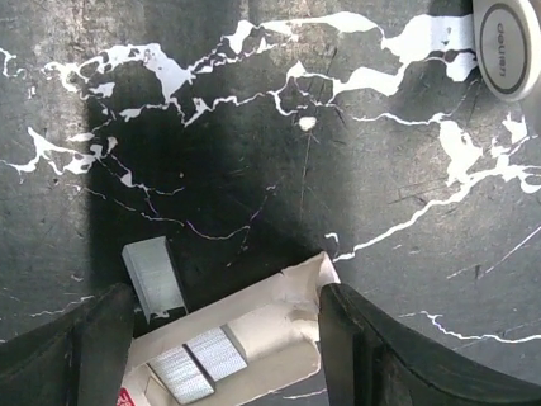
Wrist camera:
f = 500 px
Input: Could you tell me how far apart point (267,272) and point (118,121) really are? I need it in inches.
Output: 2.4 in
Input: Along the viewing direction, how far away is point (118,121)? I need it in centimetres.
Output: 13.1 cm
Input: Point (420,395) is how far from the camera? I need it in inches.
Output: 2.8 in
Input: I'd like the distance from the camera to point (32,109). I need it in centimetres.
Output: 12.8 cm
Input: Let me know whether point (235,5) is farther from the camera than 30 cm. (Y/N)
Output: N
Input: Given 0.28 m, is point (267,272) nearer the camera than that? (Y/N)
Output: Y
